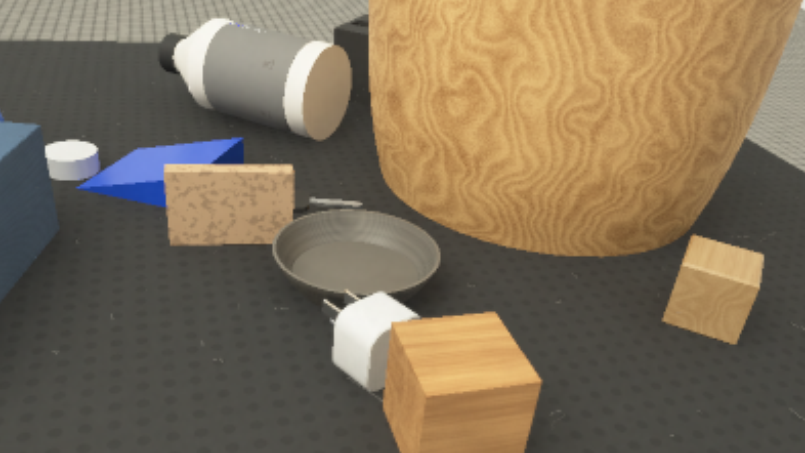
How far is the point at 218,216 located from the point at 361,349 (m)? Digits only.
0.141
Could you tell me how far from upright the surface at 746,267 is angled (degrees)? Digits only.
90
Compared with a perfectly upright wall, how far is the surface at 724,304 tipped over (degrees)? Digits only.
0
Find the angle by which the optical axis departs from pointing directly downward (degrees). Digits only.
62
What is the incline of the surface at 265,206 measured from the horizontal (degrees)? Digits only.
90
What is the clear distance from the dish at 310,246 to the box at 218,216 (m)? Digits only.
0.006
